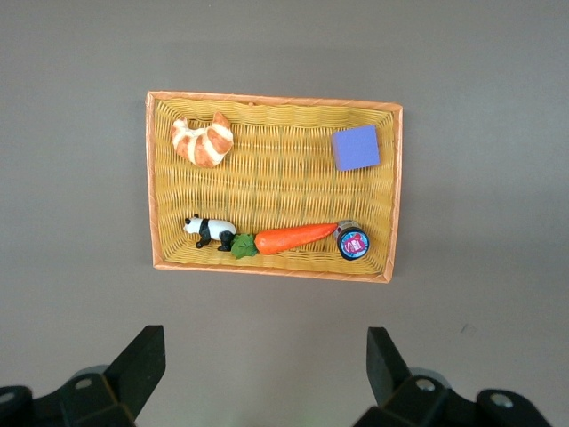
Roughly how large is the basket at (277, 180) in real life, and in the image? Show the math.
True span ~ 39.6 cm
Opposite edges: (149, 180), (399, 193)
Span in the image = sqrt((399 - 149)**2 + (193 - 180)**2) = 250 px
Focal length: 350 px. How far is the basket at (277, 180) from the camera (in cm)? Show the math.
Depth = focal length * true span / span in the image = 350 * 39.6 / 250 = 55.4 cm
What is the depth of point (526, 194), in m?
0.59
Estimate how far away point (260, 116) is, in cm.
56.0
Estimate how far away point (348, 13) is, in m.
0.56
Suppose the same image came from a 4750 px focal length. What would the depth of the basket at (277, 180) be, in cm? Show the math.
Depth = focal length * true span / span in the image = 4750 * 39.6 / 250 = 752.4 cm
